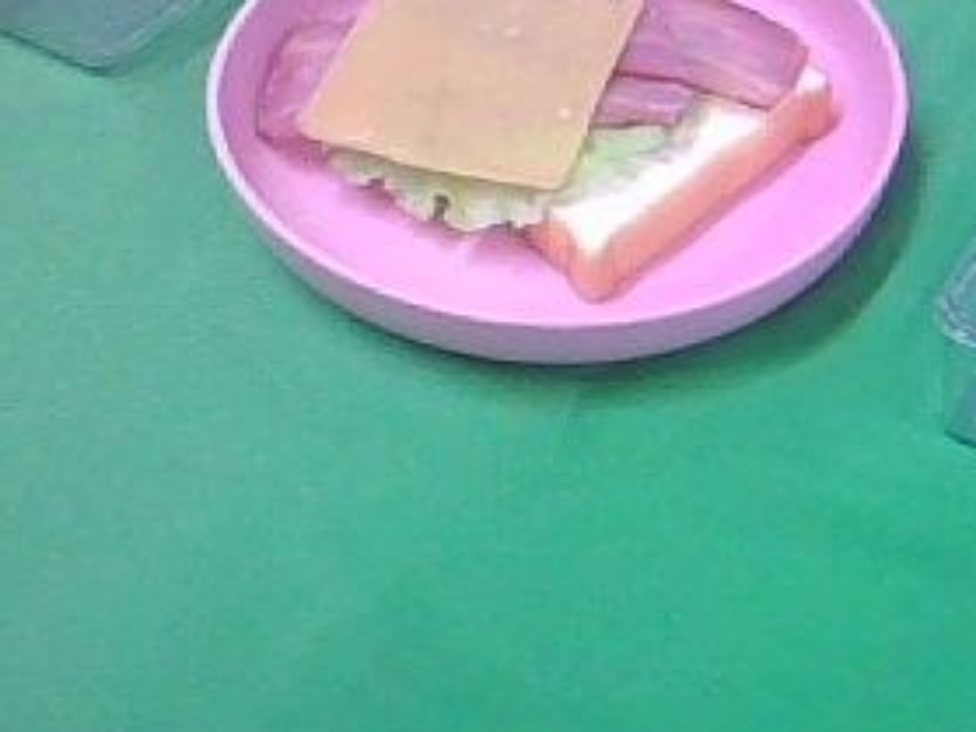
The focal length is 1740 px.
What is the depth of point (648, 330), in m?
0.465
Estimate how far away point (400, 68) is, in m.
0.511
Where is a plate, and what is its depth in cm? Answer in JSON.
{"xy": [484, 295], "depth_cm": 48.6}
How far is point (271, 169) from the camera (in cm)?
51.1
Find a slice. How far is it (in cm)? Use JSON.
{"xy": [606, 232], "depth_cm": 48.1}
